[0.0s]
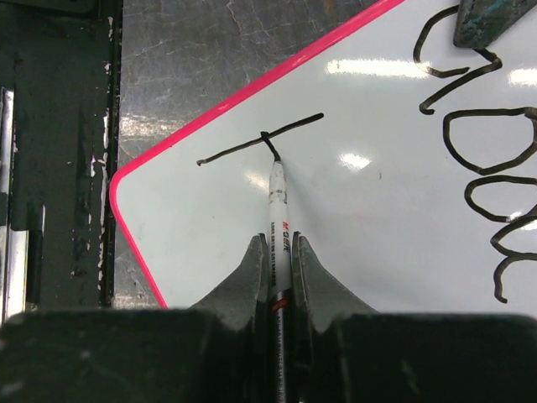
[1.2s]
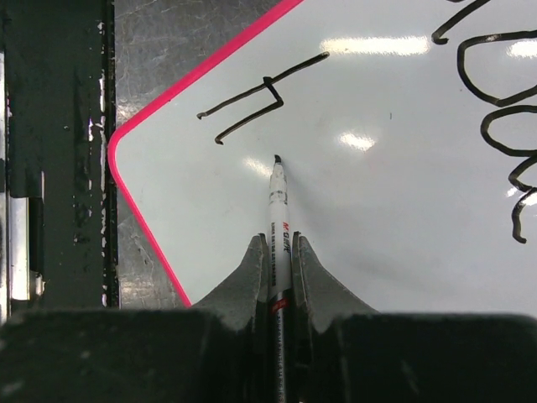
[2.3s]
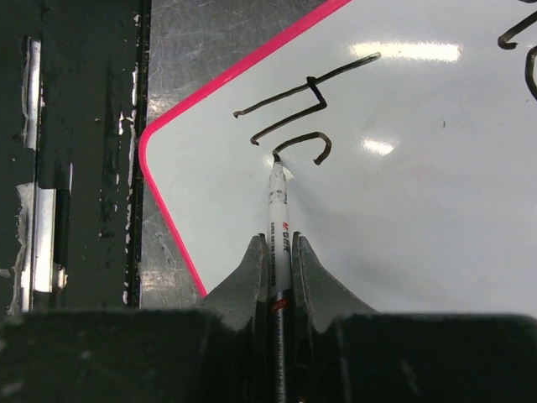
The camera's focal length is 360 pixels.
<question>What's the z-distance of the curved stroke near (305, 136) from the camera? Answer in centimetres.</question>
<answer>17.6 cm</answer>
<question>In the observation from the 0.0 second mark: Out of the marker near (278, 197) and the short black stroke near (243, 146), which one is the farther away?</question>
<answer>The short black stroke</answer>
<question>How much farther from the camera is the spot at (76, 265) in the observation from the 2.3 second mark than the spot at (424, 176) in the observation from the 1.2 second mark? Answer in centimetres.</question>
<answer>9.5 cm</answer>
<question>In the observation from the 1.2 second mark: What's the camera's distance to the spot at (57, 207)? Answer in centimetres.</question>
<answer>25.8 cm</answer>
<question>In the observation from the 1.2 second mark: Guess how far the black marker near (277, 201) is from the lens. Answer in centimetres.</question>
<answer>16.0 cm</answer>
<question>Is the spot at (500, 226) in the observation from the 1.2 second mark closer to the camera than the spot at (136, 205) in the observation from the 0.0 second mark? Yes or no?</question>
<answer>Yes</answer>
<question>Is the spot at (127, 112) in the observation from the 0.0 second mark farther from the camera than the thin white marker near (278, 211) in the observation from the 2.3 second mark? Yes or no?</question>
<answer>Yes</answer>
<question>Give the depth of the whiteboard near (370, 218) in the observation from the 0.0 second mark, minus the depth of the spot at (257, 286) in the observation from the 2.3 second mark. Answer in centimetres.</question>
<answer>8.4 cm</answer>
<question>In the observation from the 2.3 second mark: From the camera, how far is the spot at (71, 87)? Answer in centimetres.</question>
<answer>25.1 cm</answer>
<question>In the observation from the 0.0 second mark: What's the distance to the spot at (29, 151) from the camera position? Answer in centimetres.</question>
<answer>26.2 cm</answer>
